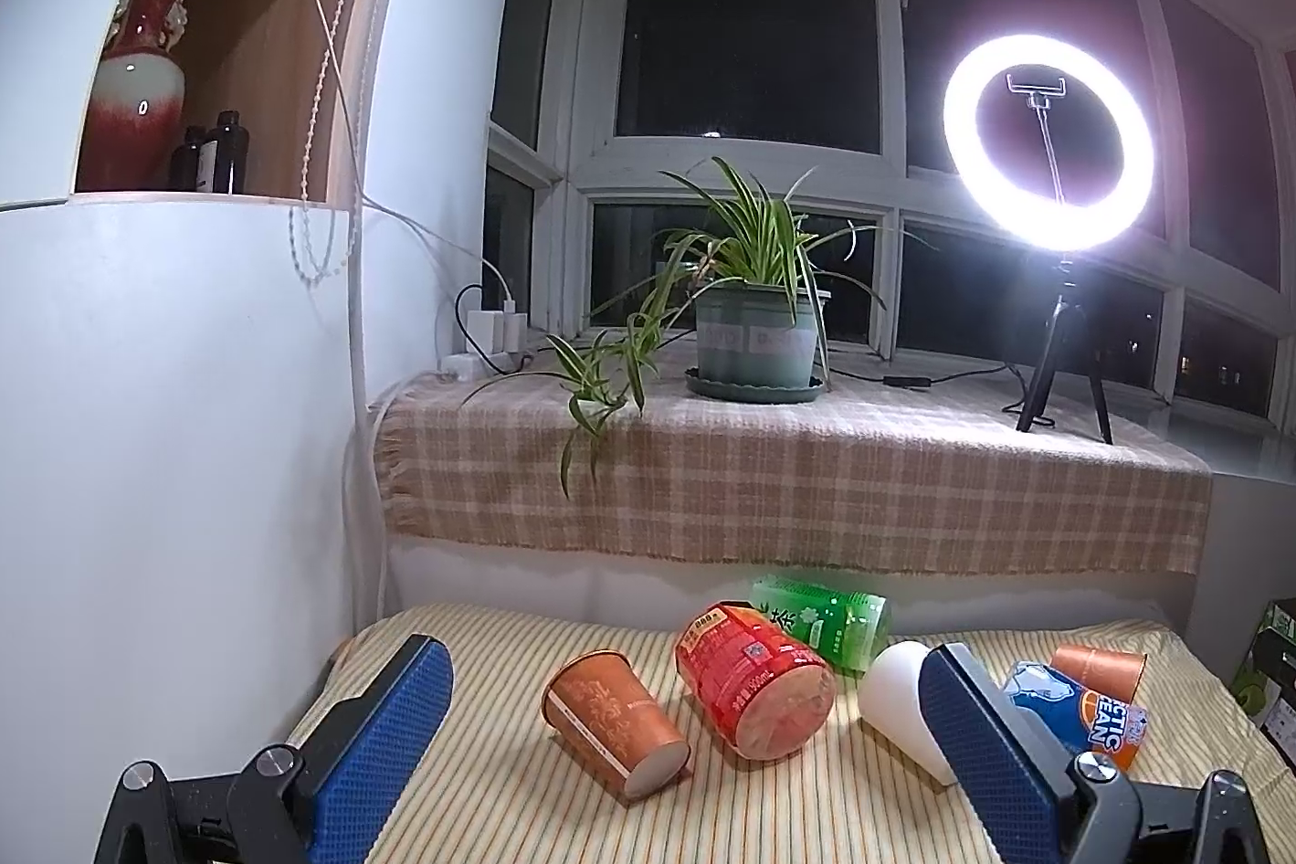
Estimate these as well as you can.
Width-wise, the red printed cup at (757, 693) comes in at 8.2cm.
Seen from the camera, of the green bottle-like container at (821, 625) and the red printed cup at (757, 693) the further one is the green bottle-like container.
The photo places the brown-orange paper cup at (616, 721) at a depth of 32.2cm.
